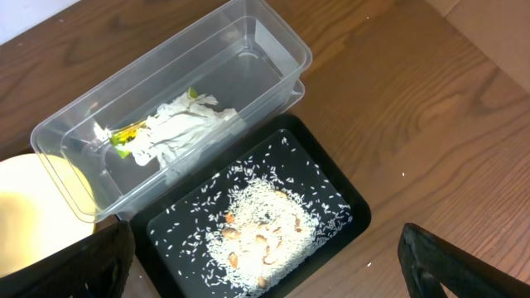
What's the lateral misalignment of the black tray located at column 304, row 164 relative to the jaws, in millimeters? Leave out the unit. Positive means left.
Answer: -60
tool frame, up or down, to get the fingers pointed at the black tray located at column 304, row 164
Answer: down
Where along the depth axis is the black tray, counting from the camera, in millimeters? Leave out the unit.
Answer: 398
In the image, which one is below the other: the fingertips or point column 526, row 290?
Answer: point column 526, row 290
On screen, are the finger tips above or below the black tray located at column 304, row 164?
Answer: below
